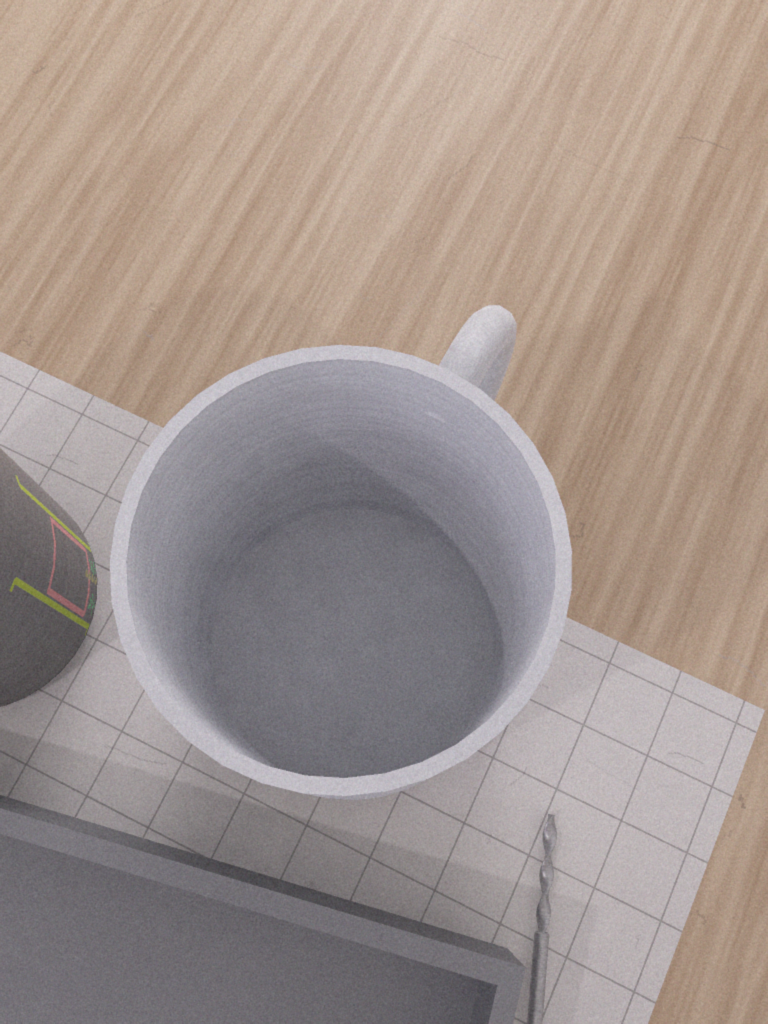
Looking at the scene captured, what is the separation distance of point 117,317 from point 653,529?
0.18 meters

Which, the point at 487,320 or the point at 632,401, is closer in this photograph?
the point at 487,320

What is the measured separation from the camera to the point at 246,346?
0.32m

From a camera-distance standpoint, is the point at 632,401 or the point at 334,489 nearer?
the point at 334,489

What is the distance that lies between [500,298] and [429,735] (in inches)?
5.45

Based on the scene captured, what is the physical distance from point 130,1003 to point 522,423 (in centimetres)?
19.4

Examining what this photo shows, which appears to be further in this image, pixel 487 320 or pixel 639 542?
pixel 639 542

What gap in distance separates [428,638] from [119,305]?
0.14 metres

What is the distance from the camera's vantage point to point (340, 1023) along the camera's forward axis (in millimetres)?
265

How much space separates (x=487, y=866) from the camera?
0.28 meters

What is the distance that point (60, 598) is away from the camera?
26.2cm

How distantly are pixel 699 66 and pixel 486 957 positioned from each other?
0.957 ft

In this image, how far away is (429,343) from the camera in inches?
12.68

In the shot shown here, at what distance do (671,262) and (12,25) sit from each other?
0.24 metres

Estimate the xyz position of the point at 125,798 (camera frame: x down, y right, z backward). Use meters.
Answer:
(0.079, -0.071, -0.283)

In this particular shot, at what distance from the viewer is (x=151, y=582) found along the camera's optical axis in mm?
211

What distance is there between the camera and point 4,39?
0.35 m

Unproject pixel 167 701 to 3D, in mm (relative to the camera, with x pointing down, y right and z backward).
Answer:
(34, -38, -183)

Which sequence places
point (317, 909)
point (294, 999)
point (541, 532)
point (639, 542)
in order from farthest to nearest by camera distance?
point (639, 542) → point (294, 999) → point (317, 909) → point (541, 532)

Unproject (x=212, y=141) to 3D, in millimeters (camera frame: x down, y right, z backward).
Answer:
(-123, -57, -341)

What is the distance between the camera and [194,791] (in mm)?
284

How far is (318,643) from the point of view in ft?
0.96

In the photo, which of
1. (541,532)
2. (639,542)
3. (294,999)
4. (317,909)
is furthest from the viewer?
(639,542)
